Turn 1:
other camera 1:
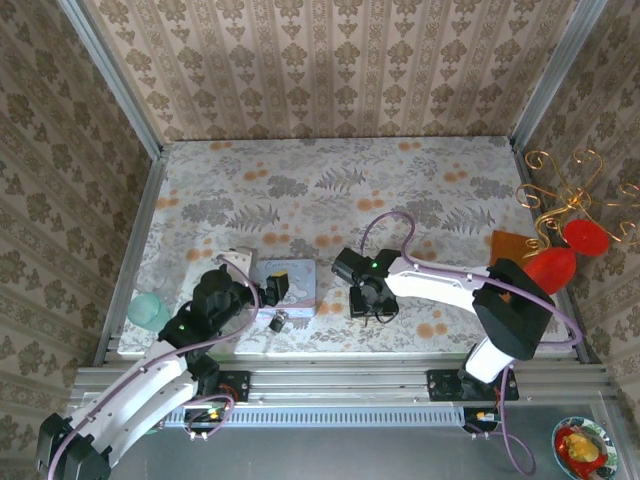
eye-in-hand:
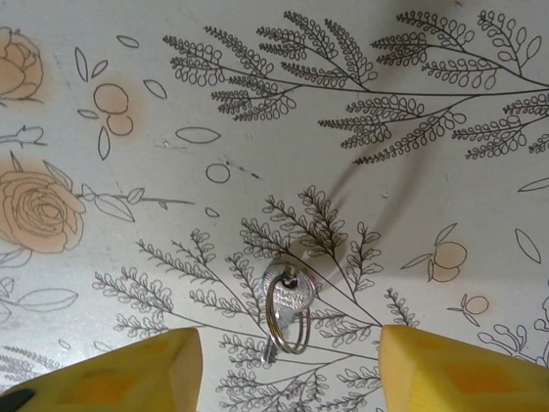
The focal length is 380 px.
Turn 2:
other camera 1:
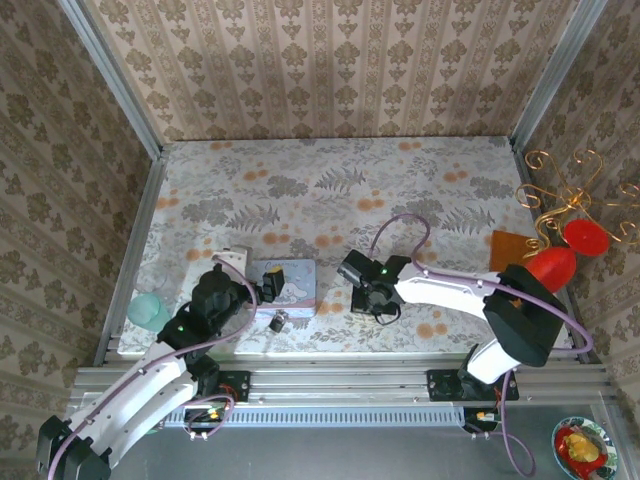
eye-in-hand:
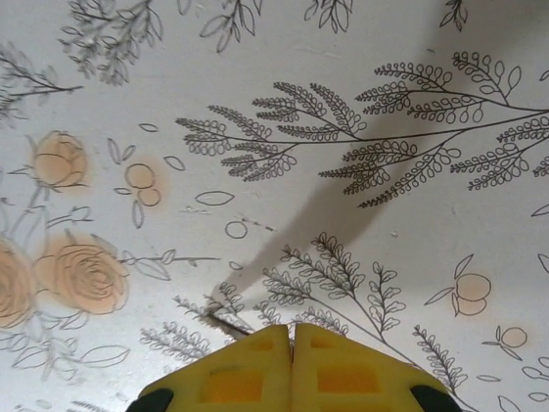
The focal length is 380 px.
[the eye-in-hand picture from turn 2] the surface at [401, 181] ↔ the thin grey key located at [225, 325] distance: 7 centimeters.
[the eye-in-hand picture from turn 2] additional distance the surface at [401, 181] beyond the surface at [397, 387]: 4 centimeters.
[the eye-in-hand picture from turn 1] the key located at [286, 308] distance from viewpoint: 12 centimeters.
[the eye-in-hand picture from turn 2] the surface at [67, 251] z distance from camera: 13 centimeters.
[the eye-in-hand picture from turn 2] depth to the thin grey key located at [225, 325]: 12 centimeters.
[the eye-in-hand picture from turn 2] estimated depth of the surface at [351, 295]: 11 centimeters.
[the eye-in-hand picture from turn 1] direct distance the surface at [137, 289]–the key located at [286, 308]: 5 centimeters.
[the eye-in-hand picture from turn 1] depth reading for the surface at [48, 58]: 9 centimeters.
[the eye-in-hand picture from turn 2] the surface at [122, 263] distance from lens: 12 centimeters.
